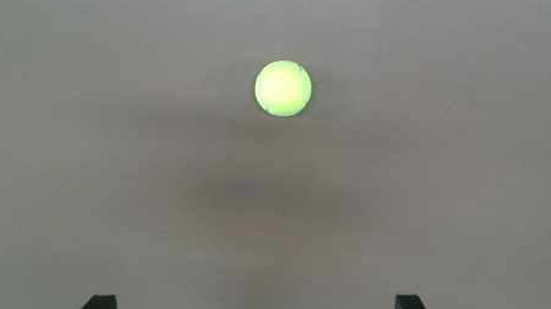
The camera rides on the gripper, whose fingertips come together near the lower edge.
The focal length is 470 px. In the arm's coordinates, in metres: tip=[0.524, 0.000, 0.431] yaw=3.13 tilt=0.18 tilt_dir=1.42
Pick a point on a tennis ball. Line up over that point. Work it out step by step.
Tennis ball: at (285, 89)
Going straight down, the gripper lands at: (285, 93)
Error right in the image ≈ 0.000 m
Error up in the image ≈ 0.006 m
Image right, in the arm's axes = (cos(yaw), sin(yaw)) = (cos(3.13), sin(3.13)) = (-1.000, 0.012)
Image up, in the arm's axes = (-sin(yaw), cos(yaw)) = (-0.012, -1.000)
Move = error right * image right + error up * image up = 0.000 * (-1.000, 0.012) + 0.006 * (-0.012, -1.000) = (0.000, -0.006) m
Goal = tip + move = (0.524, 0.000) + (0.000, -0.006) = (0.524, -0.006) m
Distance to move = sqrt(0.000^2 + (-0.006)^2) = 0.006 m
Lined up before the move (within 0.02 m)? 0.006 < 0.02, so yes
